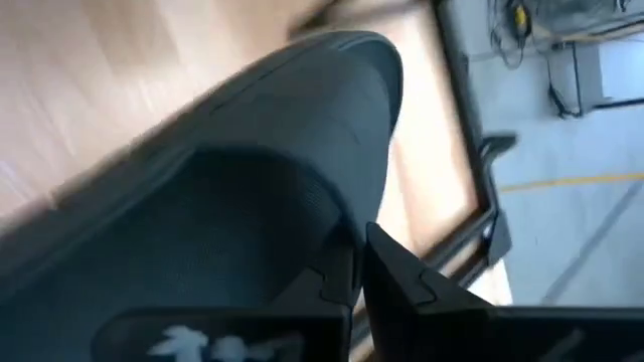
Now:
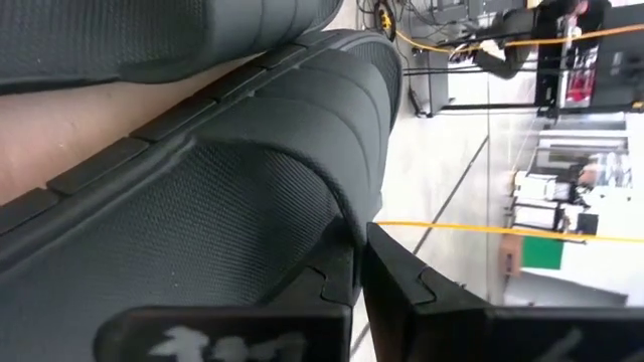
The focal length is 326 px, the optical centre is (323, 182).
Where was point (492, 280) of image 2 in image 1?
out of view
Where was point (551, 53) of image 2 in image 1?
out of view
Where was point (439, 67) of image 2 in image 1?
[588, 62]
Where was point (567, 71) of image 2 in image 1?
out of view
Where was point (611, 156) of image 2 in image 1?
out of view
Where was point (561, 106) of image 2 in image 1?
out of view
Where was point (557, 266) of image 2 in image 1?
out of view
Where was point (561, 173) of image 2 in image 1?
out of view
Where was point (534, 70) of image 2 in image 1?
out of view
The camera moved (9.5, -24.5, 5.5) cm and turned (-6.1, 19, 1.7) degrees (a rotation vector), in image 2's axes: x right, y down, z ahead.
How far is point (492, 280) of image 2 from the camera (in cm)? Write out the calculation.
Match in image 1: out of view, so can't triangulate
Depth by eye ≈ 527.2 cm
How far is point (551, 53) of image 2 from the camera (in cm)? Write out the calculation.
Match in image 1: out of view, so can't triangulate
Depth by eye ≈ 201.4 cm
